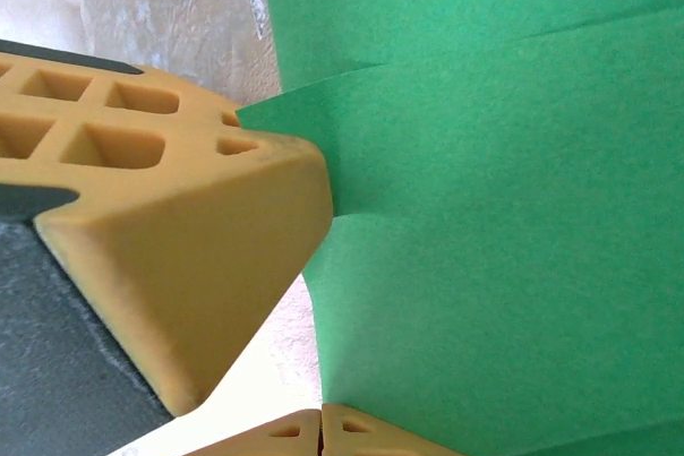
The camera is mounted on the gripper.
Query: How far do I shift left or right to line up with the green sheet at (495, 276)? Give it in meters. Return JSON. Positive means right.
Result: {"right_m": 0.023}
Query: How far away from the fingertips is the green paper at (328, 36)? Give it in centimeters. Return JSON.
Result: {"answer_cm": 7.3}
